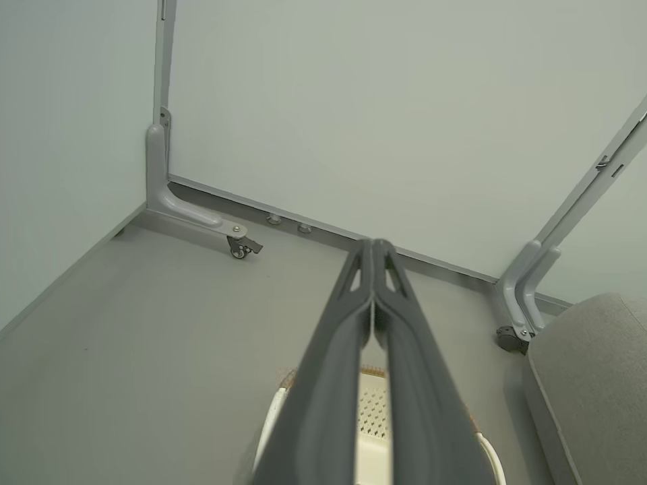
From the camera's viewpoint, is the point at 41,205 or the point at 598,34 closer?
the point at 41,205

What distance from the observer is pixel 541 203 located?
75.8 centimetres

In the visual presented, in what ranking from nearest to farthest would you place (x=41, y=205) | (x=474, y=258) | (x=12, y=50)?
(x=12, y=50)
(x=41, y=205)
(x=474, y=258)

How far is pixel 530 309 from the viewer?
851 millimetres

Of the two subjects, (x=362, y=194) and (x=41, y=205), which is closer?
(x=41, y=205)

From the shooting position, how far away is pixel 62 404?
49.0cm

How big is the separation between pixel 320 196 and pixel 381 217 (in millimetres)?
165

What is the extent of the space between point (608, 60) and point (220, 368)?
0.935 meters

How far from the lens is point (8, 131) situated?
363 mm

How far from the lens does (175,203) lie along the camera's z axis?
724mm

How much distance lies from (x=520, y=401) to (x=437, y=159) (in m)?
0.572

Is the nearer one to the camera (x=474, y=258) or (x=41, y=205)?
(x=41, y=205)

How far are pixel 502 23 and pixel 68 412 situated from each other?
943 mm

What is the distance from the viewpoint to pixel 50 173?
0.443 m

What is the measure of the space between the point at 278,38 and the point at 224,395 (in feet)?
2.112

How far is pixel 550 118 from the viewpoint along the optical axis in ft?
2.116

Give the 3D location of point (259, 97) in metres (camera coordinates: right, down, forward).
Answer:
(-0.131, -0.303, 0.696)

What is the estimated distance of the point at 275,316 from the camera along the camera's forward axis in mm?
697

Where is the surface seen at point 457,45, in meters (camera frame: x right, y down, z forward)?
(0.255, -0.379, 0.592)

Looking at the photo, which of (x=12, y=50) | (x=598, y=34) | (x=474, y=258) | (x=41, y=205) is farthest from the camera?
(x=474, y=258)

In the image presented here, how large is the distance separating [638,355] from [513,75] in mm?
546

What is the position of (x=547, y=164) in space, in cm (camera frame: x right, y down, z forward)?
(51.9, -18.2, 70.2)

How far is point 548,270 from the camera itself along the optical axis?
33.45 inches
